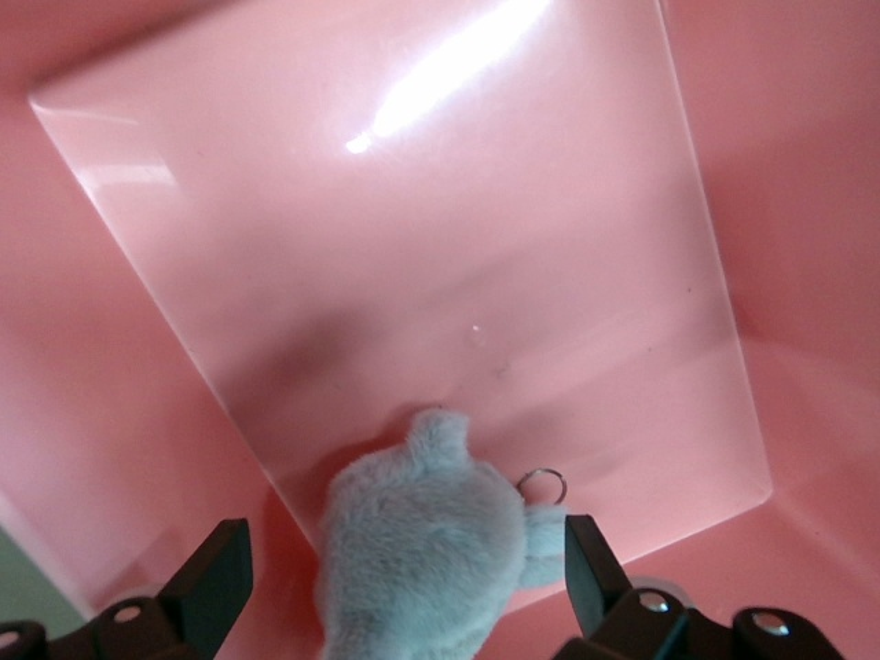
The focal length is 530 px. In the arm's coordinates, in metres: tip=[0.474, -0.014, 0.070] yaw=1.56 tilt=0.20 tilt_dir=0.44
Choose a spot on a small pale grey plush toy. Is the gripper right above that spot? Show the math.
Small pale grey plush toy: pixel (432, 542)
Spot straight below the gripper: (405, 478)
Error right in the image ≈ 0.008 m
Error up in the image ≈ -0.013 m
Image right, in the arm's axes = (cos(yaw), sin(yaw)) = (cos(1.56), sin(1.56)) = (0.011, 1.000)
Image up, in the arm's axes = (-sin(yaw), cos(yaw)) = (-1.000, 0.011)
Move = error right · image right + error up · image up = 0.008 · (0.011, 1.000) + (-0.013) · (-1.000, 0.011) = (0.013, 0.008) m
New position = tip + move = (0.474, -0.014) + (0.013, 0.008) = (0.487, -0.006) m
Length of the move = √(0.013² + 0.008²) = 0.015 m
Lined up (within 0.02 m)? 0.015 < 0.02, so yes
